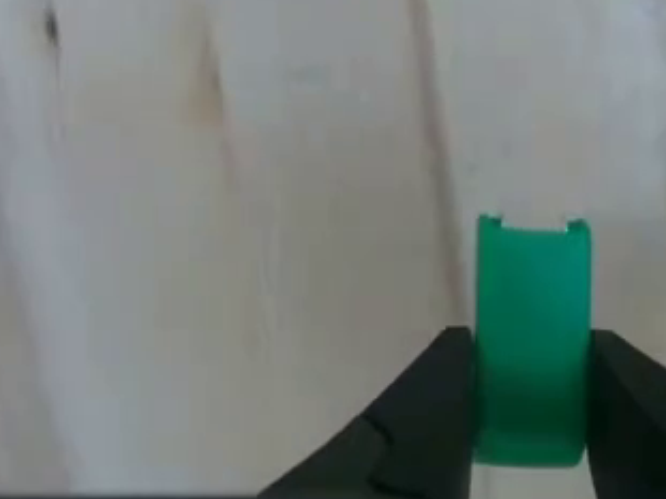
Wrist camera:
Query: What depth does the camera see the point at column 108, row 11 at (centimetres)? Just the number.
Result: 14.9
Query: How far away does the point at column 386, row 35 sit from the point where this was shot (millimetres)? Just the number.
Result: 135
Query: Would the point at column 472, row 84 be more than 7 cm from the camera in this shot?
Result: yes
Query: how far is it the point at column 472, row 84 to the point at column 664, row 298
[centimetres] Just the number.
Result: 5.7
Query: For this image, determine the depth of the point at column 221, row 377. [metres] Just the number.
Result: 0.155
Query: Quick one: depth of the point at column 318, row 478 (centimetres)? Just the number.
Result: 6.3
